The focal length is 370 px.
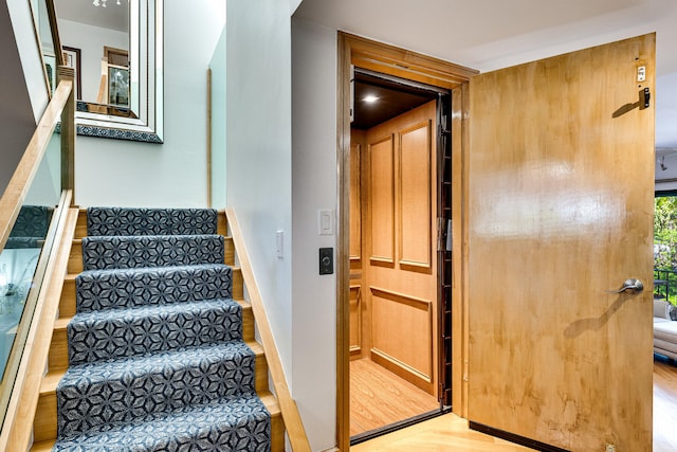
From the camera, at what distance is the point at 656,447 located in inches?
80.2

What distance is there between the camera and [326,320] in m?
1.69

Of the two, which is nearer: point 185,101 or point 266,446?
point 266,446

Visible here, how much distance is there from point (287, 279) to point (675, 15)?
2.05m

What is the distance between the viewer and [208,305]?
2.08 metres

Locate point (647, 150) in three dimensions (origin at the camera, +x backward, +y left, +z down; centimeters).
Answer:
(-166, -139, -34)

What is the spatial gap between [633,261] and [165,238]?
255cm

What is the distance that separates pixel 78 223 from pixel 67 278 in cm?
66

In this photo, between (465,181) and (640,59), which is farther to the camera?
(465,181)

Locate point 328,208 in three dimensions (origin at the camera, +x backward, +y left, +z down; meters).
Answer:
(-1.69, 0.05, -0.08)

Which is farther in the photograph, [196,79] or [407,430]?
[196,79]

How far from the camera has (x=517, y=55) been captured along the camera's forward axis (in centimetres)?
201

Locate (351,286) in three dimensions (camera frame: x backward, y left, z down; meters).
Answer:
(-3.37, -0.12, 0.55)

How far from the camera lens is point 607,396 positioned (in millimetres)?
1745

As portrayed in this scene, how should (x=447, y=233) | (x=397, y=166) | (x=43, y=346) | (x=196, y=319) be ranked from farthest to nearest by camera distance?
(x=397, y=166), (x=447, y=233), (x=196, y=319), (x=43, y=346)

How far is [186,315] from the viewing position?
76.4 inches

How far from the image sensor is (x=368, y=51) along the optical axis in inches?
72.4

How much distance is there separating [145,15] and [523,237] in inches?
137

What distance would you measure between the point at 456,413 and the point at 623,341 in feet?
3.43

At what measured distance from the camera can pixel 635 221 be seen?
1686mm

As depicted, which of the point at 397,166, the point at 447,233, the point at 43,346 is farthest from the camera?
the point at 397,166

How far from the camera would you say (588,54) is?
1800mm

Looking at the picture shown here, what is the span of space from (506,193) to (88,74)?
3.39 meters
